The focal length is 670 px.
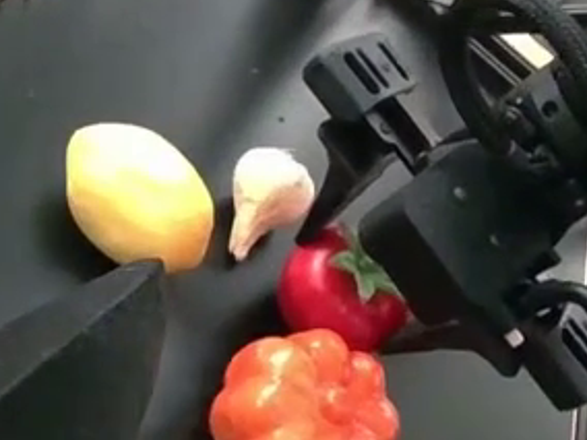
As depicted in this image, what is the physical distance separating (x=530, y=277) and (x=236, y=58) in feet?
1.009

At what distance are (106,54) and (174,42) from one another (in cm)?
5.6

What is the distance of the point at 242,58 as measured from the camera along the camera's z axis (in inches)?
18.95

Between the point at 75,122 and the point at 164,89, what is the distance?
0.070 metres

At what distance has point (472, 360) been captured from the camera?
1.439 ft

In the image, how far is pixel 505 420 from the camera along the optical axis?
0.426m

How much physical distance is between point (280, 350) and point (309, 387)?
2.0cm

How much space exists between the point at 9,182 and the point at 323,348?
17.2 cm

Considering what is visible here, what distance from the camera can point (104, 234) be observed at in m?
0.308

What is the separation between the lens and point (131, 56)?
0.425m

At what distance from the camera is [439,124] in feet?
1.877

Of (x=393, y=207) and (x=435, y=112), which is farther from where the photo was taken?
(x=435, y=112)

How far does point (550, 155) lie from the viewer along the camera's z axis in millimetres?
235

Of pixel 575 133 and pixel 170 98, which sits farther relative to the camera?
pixel 170 98

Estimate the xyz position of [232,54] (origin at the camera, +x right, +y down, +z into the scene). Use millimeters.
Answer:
(-43, -119, 477)

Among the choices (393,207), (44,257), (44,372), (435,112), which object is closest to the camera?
(44,372)

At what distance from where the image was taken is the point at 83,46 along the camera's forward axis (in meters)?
0.408

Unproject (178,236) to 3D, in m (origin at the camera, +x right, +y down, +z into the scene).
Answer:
(-0.052, 0.007, 0.314)

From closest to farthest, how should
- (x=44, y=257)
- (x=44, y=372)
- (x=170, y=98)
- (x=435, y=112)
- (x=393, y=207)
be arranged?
(x=44, y=372), (x=393, y=207), (x=44, y=257), (x=170, y=98), (x=435, y=112)

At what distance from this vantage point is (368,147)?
0.932 feet

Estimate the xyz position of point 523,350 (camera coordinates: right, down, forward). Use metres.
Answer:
(0.090, 0.051, 0.259)

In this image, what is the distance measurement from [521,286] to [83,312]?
7.30 inches
